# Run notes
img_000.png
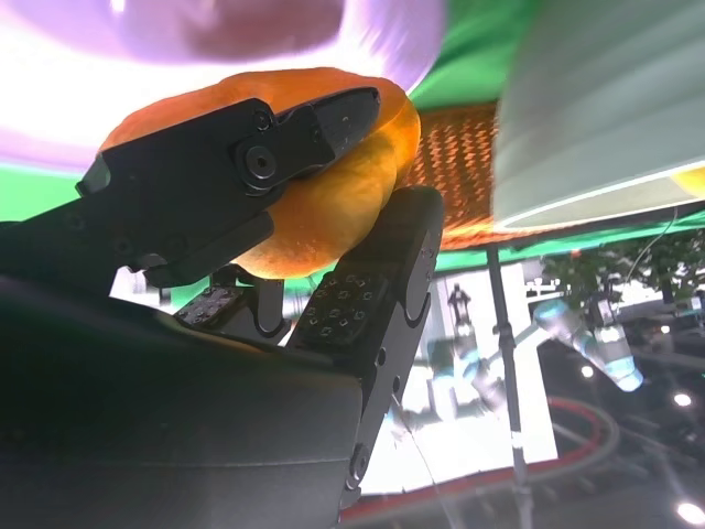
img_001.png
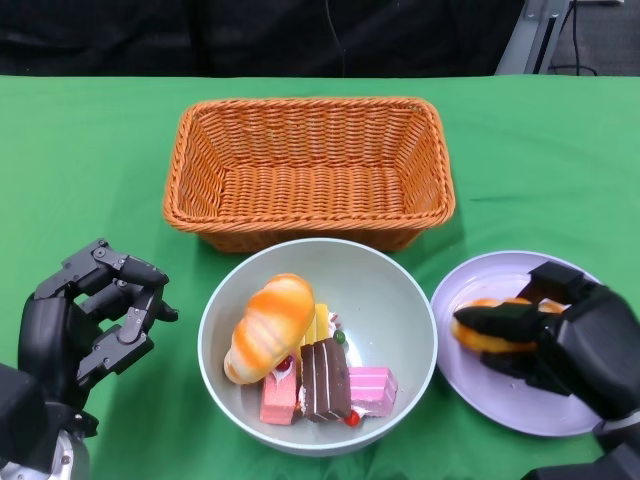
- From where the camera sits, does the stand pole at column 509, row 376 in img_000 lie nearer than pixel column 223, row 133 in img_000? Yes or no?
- No.
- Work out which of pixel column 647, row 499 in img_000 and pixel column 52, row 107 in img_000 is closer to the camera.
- Pixel column 52, row 107 in img_000.
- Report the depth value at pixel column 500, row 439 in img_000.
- 78.5 inches.
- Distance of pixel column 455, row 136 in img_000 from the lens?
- 11.2 inches.
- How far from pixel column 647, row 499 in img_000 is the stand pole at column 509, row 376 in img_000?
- 148.5 inches.
